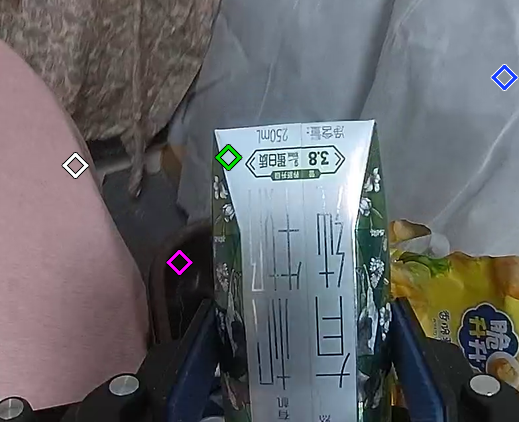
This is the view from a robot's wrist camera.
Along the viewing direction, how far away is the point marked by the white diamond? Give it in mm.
About 205 millimeters.

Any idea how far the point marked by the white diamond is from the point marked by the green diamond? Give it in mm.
About 123 millimeters.

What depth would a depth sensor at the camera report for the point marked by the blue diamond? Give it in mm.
About 285 millimeters.

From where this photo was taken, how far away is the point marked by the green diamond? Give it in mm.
About 123 millimeters.

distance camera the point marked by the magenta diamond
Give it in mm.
About 401 millimeters.

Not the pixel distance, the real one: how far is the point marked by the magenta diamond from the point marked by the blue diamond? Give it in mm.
About 348 millimeters.

